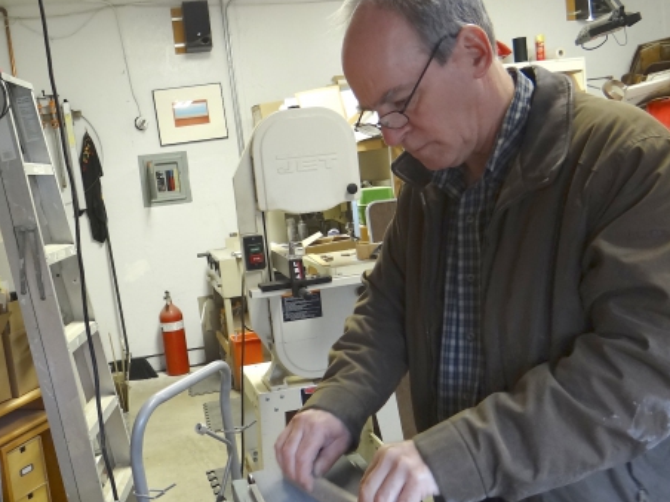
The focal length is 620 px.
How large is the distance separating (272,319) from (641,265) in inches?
55.1

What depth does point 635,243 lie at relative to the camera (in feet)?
2.60

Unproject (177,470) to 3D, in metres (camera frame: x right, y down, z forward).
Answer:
(-0.79, 1.09, 3.00)

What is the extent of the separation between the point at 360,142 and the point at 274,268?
178 centimetres

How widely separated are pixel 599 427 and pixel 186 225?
4.00 metres

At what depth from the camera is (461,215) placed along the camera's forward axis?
1.10m

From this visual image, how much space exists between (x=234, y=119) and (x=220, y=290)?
133cm

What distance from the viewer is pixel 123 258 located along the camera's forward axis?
4356mm

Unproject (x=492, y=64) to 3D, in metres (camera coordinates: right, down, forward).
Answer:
(0.24, -0.29, 0.99)

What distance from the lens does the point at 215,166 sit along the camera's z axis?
4472mm

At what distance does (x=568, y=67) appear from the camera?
4122mm

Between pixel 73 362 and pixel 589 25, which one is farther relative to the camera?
pixel 589 25

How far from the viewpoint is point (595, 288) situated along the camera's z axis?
0.81 meters

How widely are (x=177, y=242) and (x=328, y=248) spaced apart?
7.32 feet

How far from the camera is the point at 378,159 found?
4.07m

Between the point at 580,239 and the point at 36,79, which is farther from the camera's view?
the point at 36,79

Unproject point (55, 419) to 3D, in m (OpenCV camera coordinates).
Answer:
(-0.94, 0.57, 2.00)

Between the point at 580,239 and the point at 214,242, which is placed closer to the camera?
the point at 580,239

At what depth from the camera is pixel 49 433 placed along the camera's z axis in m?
2.18

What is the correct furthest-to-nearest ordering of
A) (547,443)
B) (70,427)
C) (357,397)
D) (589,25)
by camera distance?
(589,25)
(70,427)
(357,397)
(547,443)

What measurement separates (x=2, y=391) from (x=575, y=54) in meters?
4.74

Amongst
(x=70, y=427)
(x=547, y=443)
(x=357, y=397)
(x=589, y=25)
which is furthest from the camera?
(x=589, y=25)

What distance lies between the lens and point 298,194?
6.23 feet
